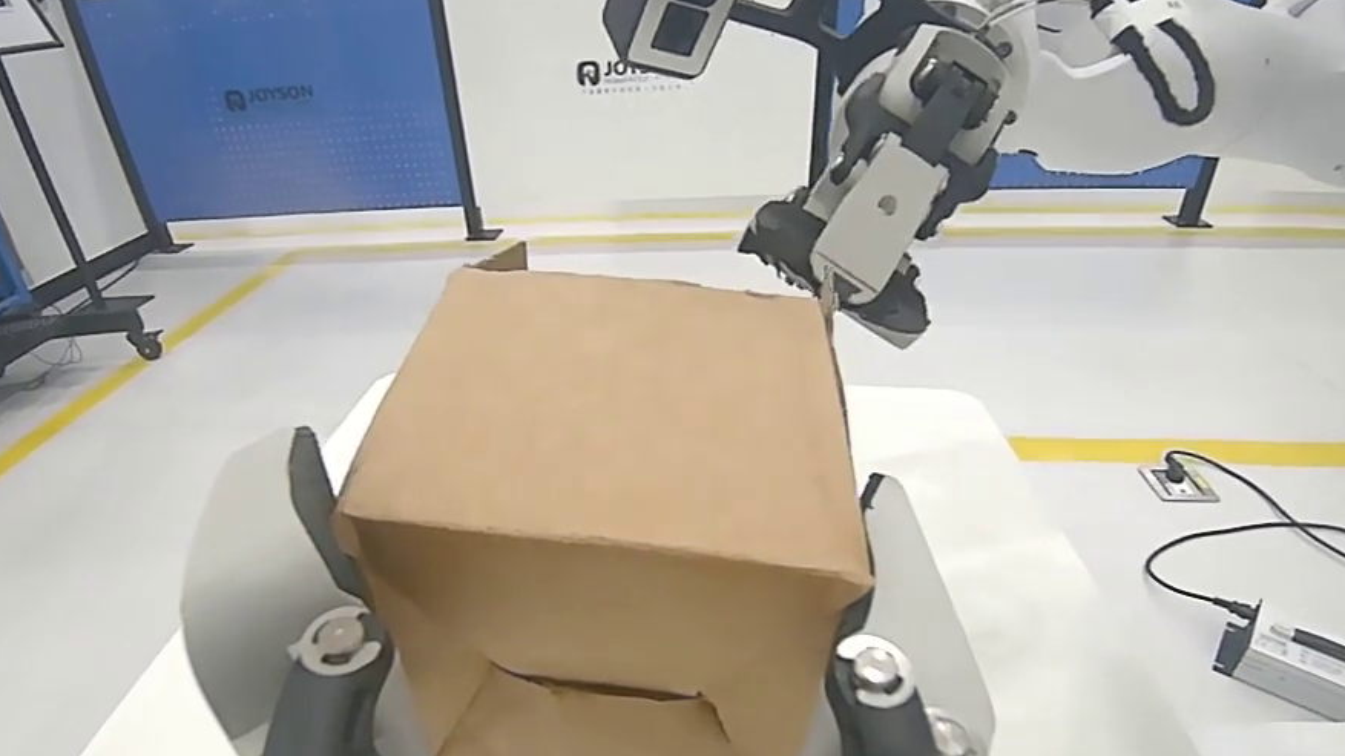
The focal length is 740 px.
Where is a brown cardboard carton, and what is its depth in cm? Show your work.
Pixel: (600, 517)
Edges: (338, 512), (868, 575)
Apparent size = √((868 − 338)² + (575 − 512)²) = 534 px
Physical size ≈ 7.2 cm
Distance from the camera = focal length × physical size ÷ apparent size = 740 × 7.2 ÷ 534 = 10.0 cm
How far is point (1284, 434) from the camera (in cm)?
163.1
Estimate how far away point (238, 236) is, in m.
3.324
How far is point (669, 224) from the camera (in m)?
3.043
